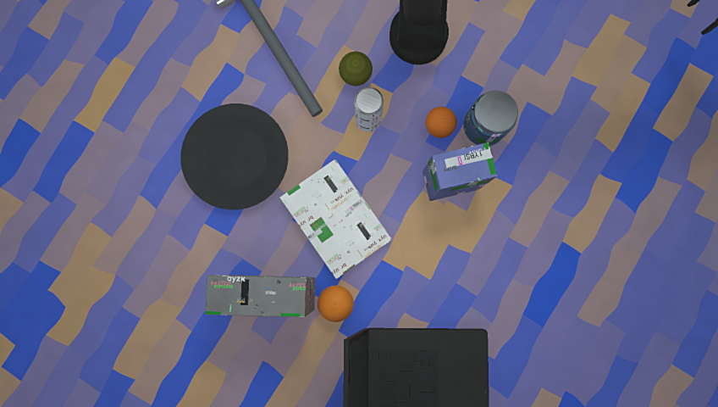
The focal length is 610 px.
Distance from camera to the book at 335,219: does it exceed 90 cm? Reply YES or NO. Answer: YES
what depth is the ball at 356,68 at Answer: 117.1 cm
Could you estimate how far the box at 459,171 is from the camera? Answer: 104.1 cm
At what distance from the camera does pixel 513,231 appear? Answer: 119.9 cm
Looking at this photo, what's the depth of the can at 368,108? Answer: 109.1 cm
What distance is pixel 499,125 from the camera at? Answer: 110.8 cm
